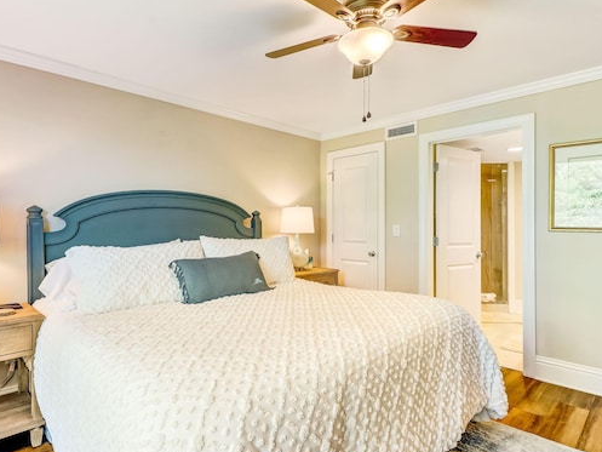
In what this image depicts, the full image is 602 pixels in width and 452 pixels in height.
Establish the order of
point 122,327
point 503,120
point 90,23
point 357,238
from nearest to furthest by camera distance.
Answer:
point 122,327 < point 90,23 < point 503,120 < point 357,238

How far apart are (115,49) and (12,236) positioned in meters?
1.37

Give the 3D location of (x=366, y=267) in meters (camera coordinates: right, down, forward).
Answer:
(0.71, 0.46, 4.06)

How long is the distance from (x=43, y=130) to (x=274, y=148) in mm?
2158

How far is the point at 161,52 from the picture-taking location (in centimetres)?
228

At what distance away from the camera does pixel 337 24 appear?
80.2 inches

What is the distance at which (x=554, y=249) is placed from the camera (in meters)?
2.98

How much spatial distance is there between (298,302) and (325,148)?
2.70 meters

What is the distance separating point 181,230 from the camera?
118 inches

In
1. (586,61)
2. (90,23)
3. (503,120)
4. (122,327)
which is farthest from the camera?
(503,120)

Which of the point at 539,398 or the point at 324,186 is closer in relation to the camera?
the point at 539,398

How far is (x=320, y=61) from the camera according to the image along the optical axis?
8.09 ft

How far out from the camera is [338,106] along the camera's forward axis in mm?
3422

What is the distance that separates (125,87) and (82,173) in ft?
2.45

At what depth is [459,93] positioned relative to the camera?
10.5 ft

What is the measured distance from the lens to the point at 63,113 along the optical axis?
242 centimetres

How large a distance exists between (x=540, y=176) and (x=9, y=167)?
151 inches

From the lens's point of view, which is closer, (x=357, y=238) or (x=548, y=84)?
(x=548, y=84)

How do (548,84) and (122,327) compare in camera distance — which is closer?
(122,327)

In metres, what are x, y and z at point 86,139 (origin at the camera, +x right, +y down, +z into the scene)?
(-1.57, -0.63, 2.53)

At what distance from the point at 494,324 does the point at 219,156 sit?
395 centimetres

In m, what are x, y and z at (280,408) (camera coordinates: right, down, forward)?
(-0.06, 0.55, 1.06)

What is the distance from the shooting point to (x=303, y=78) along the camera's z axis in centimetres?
274
